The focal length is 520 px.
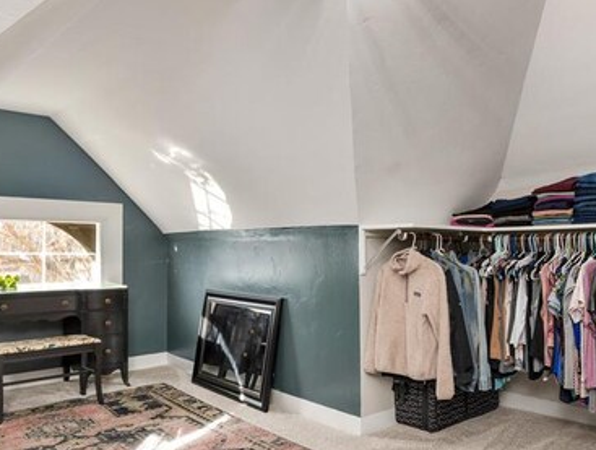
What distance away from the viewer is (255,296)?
14.3 feet

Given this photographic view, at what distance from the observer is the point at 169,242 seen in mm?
5861

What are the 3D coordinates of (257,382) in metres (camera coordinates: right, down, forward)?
(-0.30, 1.23, 4.06)

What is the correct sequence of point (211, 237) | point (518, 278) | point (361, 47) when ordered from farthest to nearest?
point (211, 237)
point (518, 278)
point (361, 47)

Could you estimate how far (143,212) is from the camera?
18.8ft

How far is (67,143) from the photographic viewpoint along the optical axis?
534 centimetres

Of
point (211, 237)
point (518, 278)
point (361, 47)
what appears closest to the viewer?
point (361, 47)

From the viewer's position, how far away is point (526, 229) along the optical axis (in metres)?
3.34

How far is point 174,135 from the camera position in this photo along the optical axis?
408cm

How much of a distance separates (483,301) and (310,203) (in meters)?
1.34

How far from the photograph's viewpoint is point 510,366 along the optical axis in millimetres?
3216

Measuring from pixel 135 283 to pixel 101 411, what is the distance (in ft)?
5.78

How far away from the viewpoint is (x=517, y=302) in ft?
10.3

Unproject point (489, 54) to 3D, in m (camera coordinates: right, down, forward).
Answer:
(1.15, -1.02, 3.05)

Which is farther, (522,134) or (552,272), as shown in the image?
(522,134)

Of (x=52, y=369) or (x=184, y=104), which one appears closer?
(x=184, y=104)

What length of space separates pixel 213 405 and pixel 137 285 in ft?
6.46

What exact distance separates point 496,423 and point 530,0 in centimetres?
270

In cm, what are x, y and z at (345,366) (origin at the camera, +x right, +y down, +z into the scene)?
(32, 96, 347)

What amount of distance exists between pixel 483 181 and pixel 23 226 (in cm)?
412

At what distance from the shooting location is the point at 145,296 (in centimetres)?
568

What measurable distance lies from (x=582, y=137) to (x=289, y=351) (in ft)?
8.44
